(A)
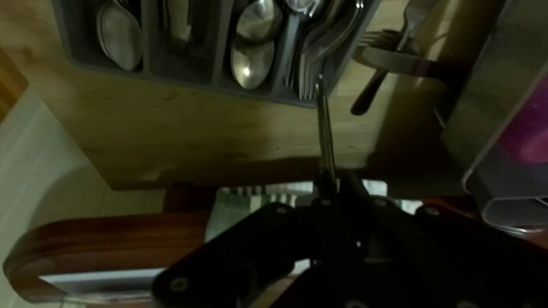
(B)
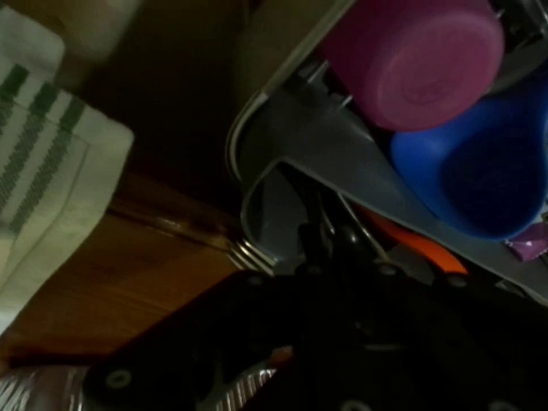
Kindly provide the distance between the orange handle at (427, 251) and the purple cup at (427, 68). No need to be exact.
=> 94 mm
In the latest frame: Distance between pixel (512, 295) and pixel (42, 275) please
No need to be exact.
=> 200 mm
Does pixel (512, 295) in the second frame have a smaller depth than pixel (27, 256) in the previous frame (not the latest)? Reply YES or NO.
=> YES
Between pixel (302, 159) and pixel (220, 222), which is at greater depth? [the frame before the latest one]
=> pixel (302, 159)
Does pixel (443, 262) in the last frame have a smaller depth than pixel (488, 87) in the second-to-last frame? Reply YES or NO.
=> YES
